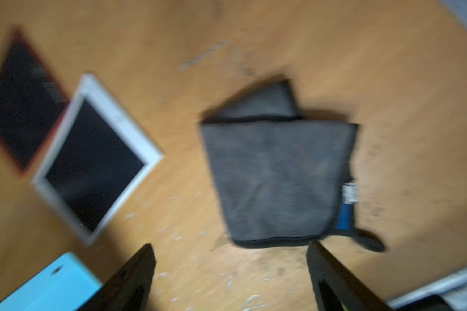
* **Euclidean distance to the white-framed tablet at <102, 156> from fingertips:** 0.283 m.
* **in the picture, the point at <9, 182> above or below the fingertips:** Above.
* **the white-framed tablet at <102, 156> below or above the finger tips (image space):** Above.
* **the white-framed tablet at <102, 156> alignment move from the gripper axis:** Left 0.201 m; down 0.050 m.
